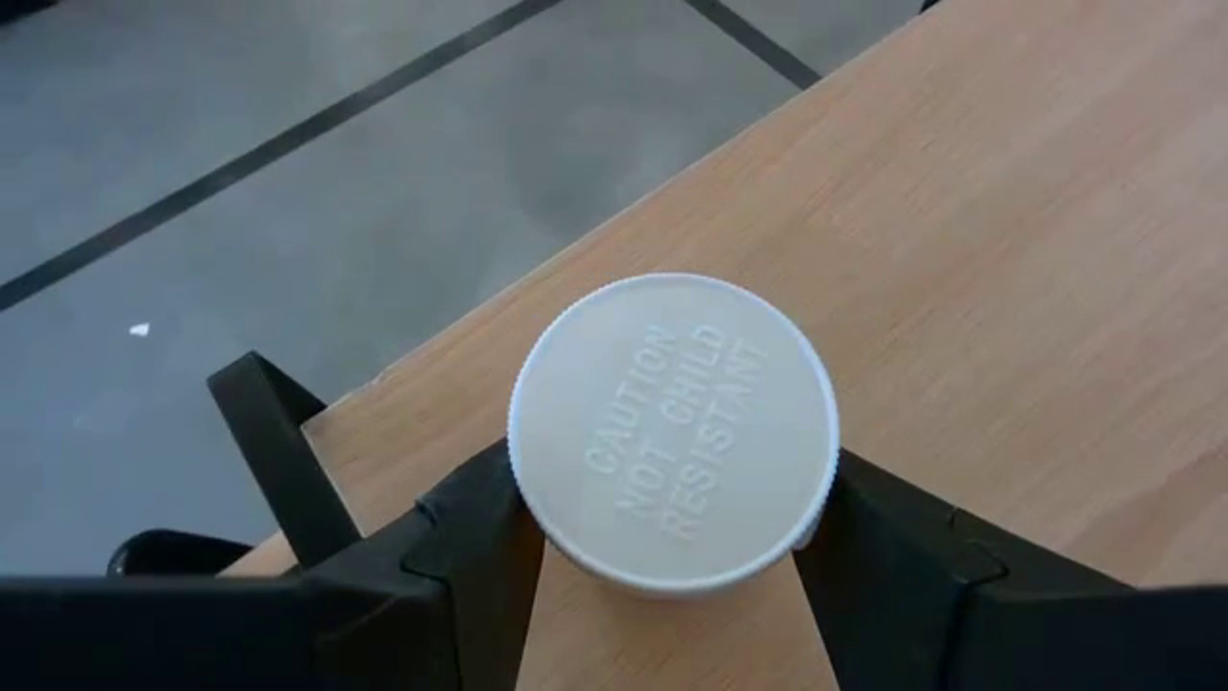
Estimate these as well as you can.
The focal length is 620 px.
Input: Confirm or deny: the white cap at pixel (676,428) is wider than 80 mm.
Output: No.
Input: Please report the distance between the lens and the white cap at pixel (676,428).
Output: Maybe 8.8 cm.
